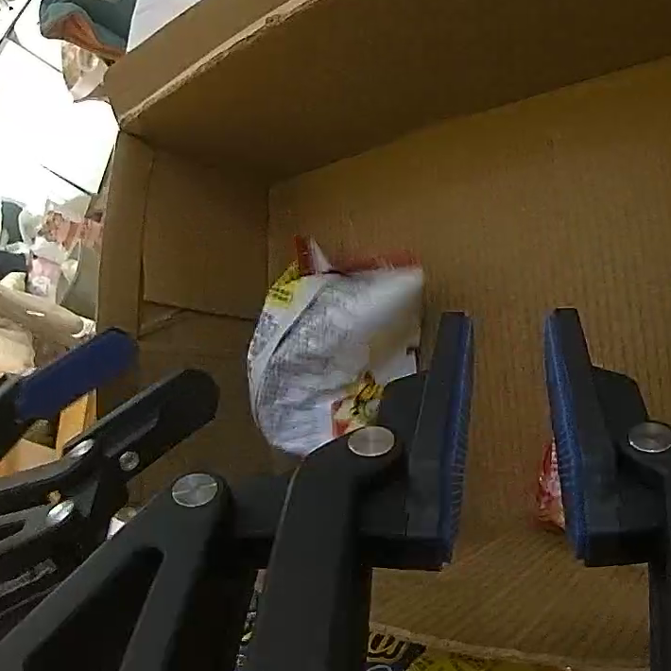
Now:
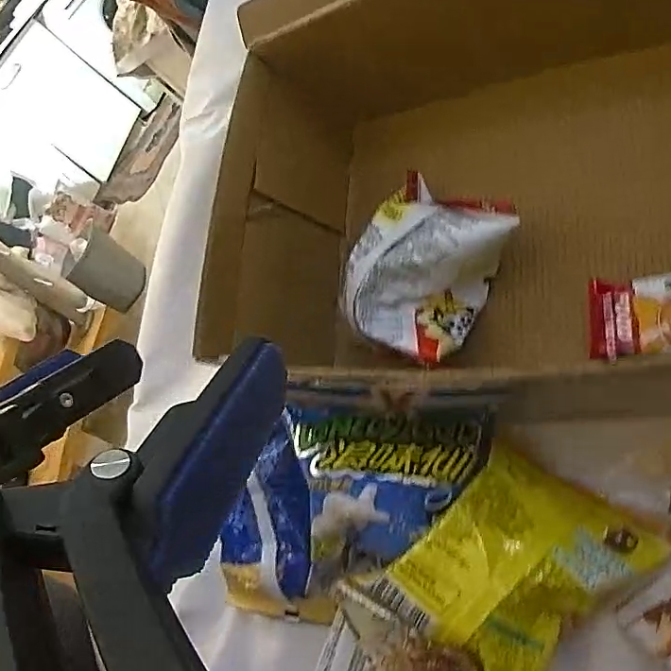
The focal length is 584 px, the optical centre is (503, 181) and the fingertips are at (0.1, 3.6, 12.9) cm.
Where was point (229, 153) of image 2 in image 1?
[107, 263]
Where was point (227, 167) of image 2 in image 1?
[106, 281]
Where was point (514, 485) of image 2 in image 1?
out of view
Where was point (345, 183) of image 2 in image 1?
[264, 263]
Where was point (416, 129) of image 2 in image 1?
[341, 188]
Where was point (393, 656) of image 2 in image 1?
out of view
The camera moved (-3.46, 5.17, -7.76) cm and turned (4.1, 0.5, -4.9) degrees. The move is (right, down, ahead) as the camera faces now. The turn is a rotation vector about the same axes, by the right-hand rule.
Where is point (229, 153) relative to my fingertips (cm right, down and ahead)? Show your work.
In image 1: (107, 263)
Lens distortion: too large to triangulate
Estimated depth ≈ 28.9 cm
Right of the camera ≈ -14.8 cm
Down from the camera ≈ -1.5 cm
From the fingertips = (right, down, depth) - fingertips = (-14.8, -1.5, 28.9) - (0.1, 3.6, 12.9) = (-14.9, -5.1, 16.0) cm
Between the fingers? no
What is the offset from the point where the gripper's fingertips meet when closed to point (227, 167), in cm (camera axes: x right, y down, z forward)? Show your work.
In image 1: (106, 281)
Lens distortion: too large to triangulate
Estimated depth ≈ 28.6 cm
Right of the camera ≈ -14.7 cm
Down from the camera ≈ -0.7 cm
From the fingertips = (right, down, depth) - fingertips = (-14.7, -0.7, 28.6) - (0.1, 3.6, 12.9) = (-14.8, -4.3, 15.7) cm
Between the fingers? no
